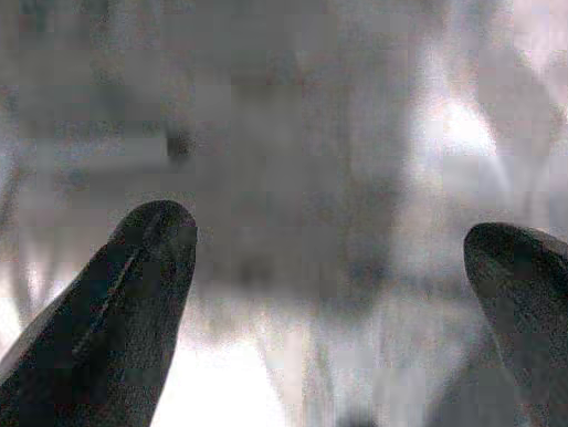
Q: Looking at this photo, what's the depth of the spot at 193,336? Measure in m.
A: 0.668 m.
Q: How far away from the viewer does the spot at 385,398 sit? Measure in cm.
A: About 60.5 cm.
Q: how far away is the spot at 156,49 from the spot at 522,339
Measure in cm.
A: Around 86.7 cm, point to point.
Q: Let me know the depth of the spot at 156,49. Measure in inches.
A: I'd say 32.7 in.
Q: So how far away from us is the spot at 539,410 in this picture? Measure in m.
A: Approximately 0.071 m.
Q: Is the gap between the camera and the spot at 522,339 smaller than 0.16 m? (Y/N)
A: Y
